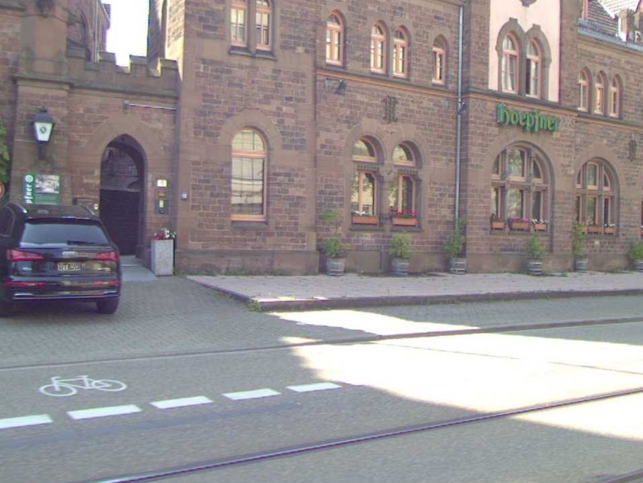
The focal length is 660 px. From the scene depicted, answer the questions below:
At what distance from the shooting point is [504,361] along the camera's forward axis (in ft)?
26.7

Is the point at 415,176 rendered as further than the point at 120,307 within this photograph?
Yes

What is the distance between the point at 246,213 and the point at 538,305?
6968 mm

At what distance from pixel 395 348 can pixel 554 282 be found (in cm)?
952

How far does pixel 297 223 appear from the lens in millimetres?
16753

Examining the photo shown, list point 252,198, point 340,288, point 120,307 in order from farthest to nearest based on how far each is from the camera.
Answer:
point 252,198 > point 340,288 > point 120,307

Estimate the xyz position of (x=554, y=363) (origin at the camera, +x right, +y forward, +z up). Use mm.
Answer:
(2758, 8169, -1394)

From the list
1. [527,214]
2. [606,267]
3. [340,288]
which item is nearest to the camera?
[340,288]

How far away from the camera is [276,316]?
36.2ft

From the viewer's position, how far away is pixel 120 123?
14.9 metres

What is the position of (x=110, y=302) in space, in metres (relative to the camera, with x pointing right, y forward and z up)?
(-3.30, 10.20, -0.92)

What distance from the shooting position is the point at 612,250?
25.2 m

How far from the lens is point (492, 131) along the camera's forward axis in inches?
820

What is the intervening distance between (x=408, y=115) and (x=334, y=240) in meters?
4.39

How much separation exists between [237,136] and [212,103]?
11.9ft

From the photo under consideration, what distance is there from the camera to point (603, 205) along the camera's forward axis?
25.4m

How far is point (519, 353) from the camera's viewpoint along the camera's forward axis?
8.54 metres

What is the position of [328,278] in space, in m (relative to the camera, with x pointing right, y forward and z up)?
(0.15, 15.44, -0.82)

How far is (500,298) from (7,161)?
440 inches

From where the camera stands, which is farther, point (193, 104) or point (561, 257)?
point (561, 257)

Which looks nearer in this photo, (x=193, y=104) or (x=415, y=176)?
(x=193, y=104)

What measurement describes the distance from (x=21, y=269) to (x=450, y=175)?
14018 mm

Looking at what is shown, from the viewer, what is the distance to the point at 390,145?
62.3ft
